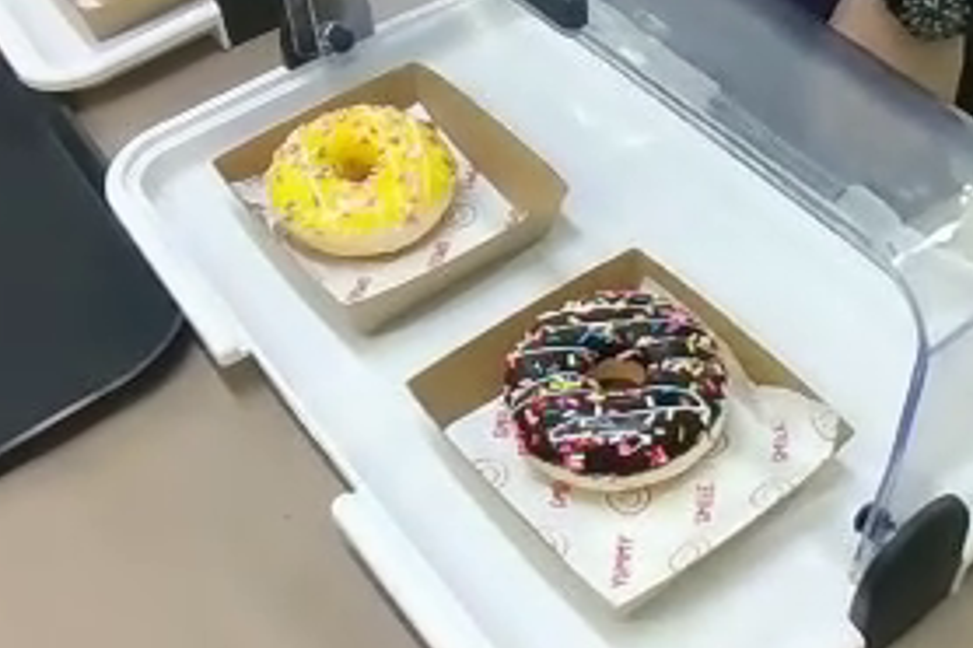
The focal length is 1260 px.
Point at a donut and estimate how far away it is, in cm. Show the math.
Pixel: (617, 380)
Opposite edges: (505, 392), (726, 392)
Size in pixels = 726 - 505 = 221 px
Physical size ≈ 9.2 cm
Distance from the camera = focal length × physical size / size in pixels = 1260 × 9.2 / 221 = 52.5 cm
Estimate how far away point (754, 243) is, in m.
0.618
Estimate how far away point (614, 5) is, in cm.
43.1
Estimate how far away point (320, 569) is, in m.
0.512
